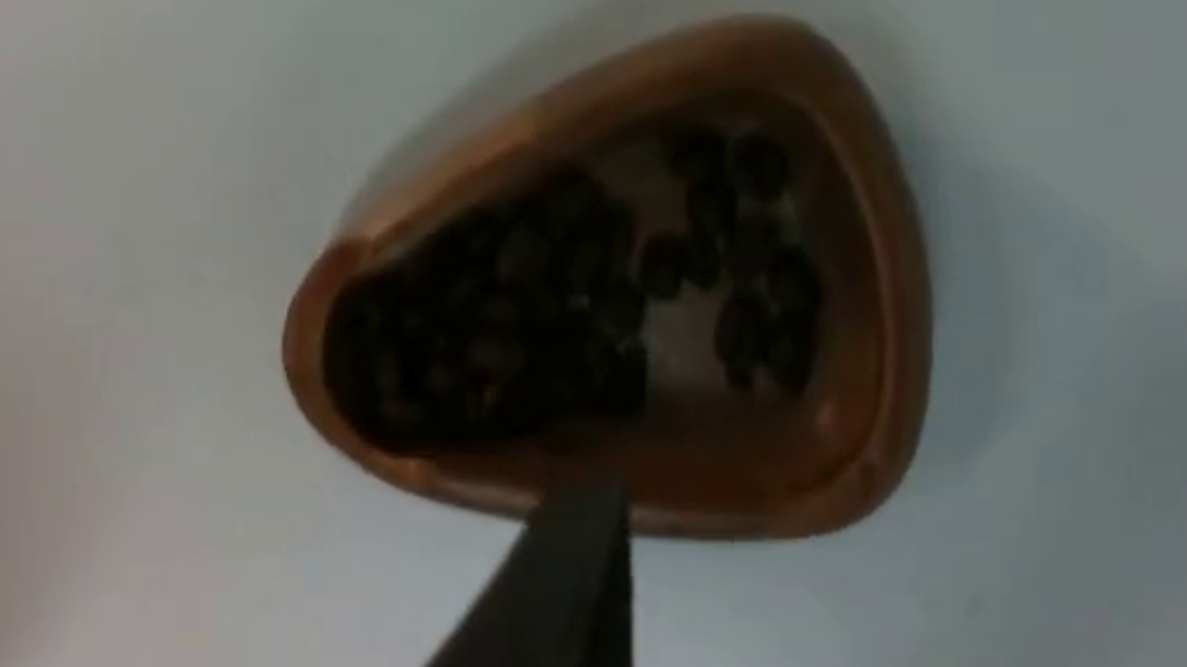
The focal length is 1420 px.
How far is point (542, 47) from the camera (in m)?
0.227
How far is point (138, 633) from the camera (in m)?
0.233
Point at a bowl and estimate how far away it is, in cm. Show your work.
Location: (721, 462)
Edges: (304, 277), (926, 277)
Size in the image = 926 - 304 = 622 px
Physical size ≈ 9.2 cm
Depth = focal length × physical size / size in the image = 1420 × 9.2 / 622 = 21.0 cm
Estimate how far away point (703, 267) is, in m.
0.223
